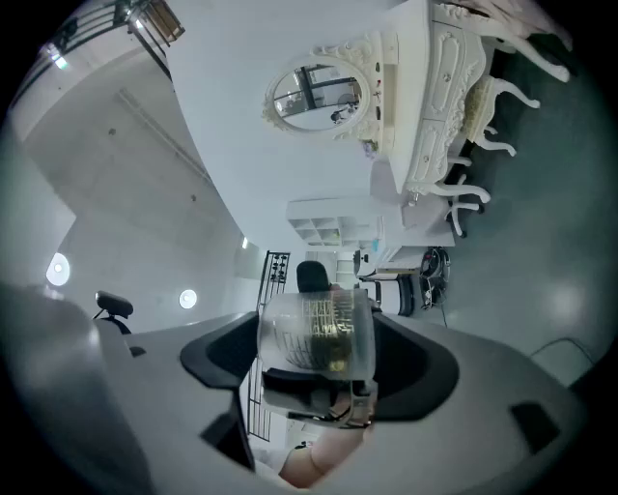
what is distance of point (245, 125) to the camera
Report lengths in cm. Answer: 104.7 cm
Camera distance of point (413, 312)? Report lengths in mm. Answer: 2195 mm
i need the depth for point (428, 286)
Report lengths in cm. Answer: 159.0 cm
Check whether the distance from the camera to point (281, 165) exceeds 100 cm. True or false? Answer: true
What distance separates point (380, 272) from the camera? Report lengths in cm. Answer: 266.6 cm
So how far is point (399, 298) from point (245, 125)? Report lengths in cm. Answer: 343.7 cm
